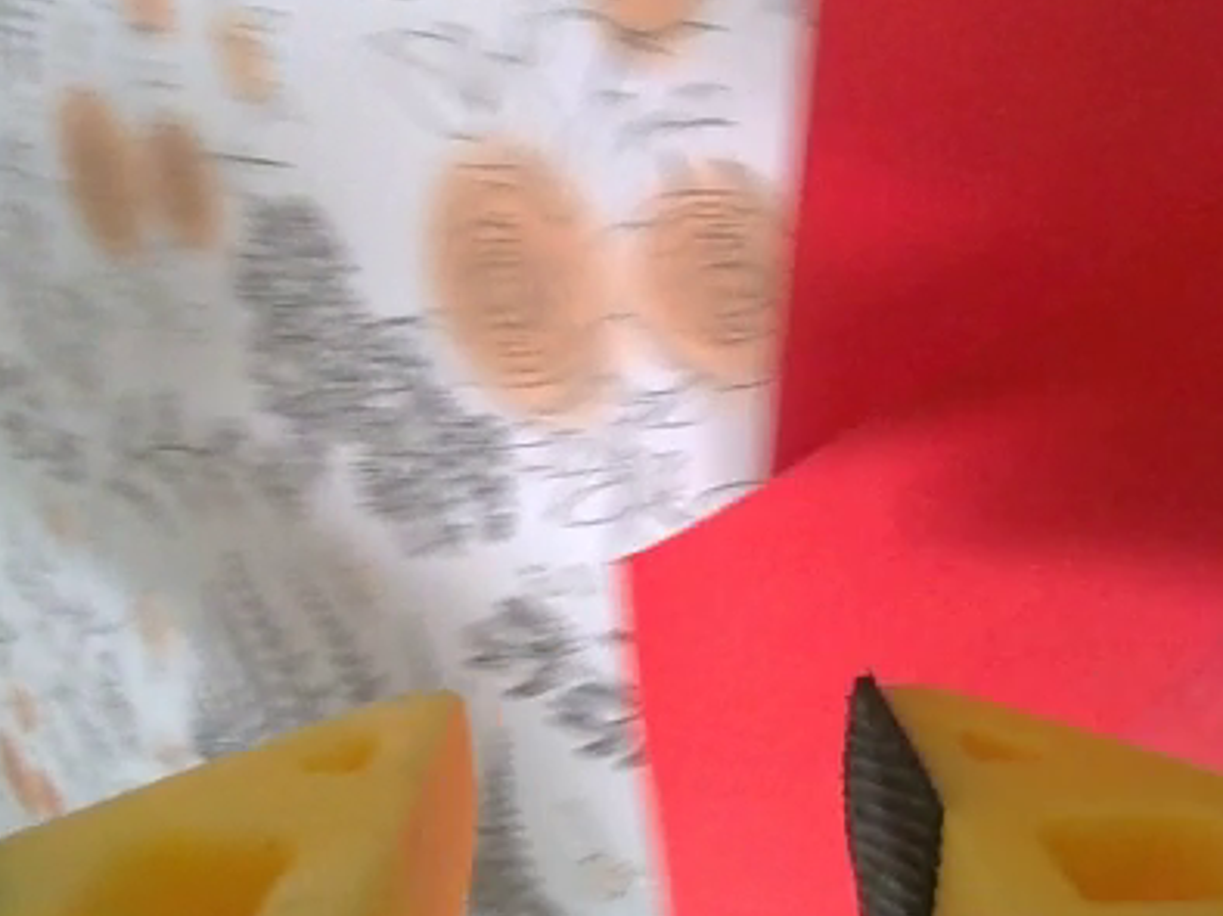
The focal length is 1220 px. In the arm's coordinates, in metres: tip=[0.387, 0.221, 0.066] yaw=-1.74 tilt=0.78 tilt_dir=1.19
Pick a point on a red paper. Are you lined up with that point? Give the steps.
Red paper: at (1165, 246)
Spot straight below the gripper: (966, 534)
Offset right in the picture ≈ 0.017 m
Offset up in the picture ≈ 0.033 m
Picture right, in the arm's axes = (cos(yaw), sin(yaw)) = (cos(-1.74), sin(-1.74)) = (-0.168, -0.986)
Picture up, in the arm's axes = (-sin(yaw), cos(yaw)) = (0.986, -0.168)
Move = offset right · picture right + offset up · picture up = 0.017 · (-0.168, -0.986) + 0.033 · (0.986, -0.168) = (0.030, -0.022) m
Goal = tip + move = (0.387, 0.221) + (0.030, -0.022) = (0.417, 0.199) m
Length of the move = √(0.030² + (-0.022)²) = 0.037 m
Lined up (within 0.02 m)? 0.037 ≥ 0.02, so no
